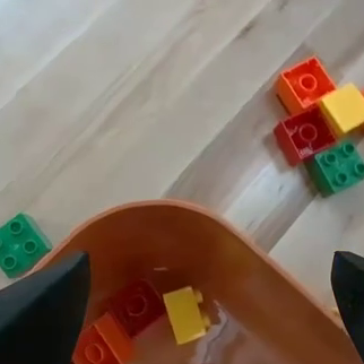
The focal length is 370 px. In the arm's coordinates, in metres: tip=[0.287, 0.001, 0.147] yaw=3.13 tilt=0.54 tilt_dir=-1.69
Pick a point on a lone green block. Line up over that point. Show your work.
Lone green block: at (17, 242)
Where the gripper would land: (183, 274)
Offset right in the image ~ -0.110 m
Offset up in the image ~ 0.021 m
Image right, in the arm's axes = (cos(yaw), sin(yaw)) = (cos(3.13), sin(3.13)) = (-1.000, 0.012)
Image up, in the arm's axes = (-sin(yaw), cos(yaw)) = (-0.012, -1.000)
Move = offset right * image right + offset up * image up = -0.110 * (-1.000, 0.012) + 0.021 * (-0.012, -1.000) = (0.110, -0.022) m
New position = tip + move = (0.287, 0.001) + (0.110, -0.022) = (0.397, -0.021) m
Distance to move = sqrt(0.110**2 + (-0.022)**2) = 0.112 m
Already lined up (within 0.02 m)? 0.112 >= 0.02, so no
